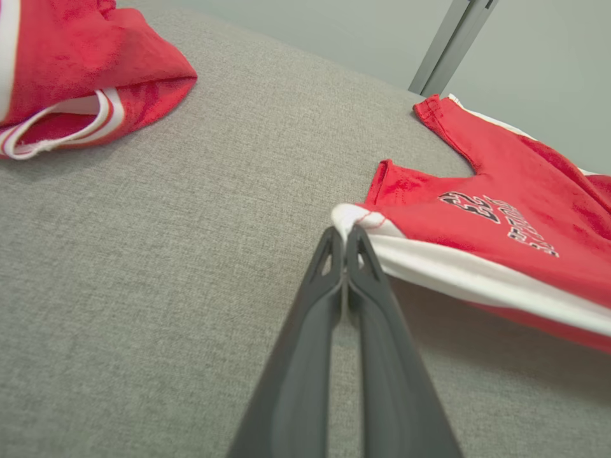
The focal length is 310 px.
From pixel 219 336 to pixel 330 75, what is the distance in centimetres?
27.8

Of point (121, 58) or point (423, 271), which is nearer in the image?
point (423, 271)

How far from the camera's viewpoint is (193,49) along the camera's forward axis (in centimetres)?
27.2

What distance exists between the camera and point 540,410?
0.147 meters

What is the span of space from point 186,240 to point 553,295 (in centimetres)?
15.7

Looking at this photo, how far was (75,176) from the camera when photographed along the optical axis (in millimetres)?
160

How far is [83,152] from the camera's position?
169 mm

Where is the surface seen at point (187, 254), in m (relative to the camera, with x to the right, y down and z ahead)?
(-0.054, 0.012, 0.150)

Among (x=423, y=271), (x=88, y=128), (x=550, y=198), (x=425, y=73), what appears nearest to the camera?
(x=423, y=271)

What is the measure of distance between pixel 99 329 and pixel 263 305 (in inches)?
2.49

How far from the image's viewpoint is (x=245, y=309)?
0.143 metres

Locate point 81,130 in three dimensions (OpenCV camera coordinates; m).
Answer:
(-0.104, -0.046, 0.151)

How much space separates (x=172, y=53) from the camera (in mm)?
202

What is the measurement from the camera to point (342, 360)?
139 mm

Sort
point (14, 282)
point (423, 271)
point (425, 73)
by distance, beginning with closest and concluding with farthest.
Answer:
point (423, 271)
point (14, 282)
point (425, 73)

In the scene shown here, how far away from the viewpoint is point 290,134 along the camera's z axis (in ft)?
0.735

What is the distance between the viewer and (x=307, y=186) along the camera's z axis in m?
0.195

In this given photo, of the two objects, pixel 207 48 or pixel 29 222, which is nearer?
pixel 29 222

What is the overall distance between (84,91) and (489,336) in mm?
245

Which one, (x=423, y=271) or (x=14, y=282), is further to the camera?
(x=14, y=282)

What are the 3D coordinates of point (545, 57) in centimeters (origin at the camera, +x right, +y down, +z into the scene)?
(48.8, -35.1, 56.8)

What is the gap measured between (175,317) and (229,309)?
0.021 m

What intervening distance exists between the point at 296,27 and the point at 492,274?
63.8cm
